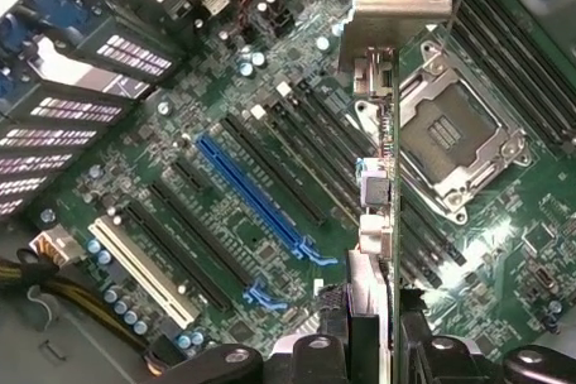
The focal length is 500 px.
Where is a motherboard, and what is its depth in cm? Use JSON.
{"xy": [210, 210], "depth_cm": 31.4}
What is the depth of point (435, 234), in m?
0.315
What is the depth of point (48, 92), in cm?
21.4
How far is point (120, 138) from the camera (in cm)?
31.1
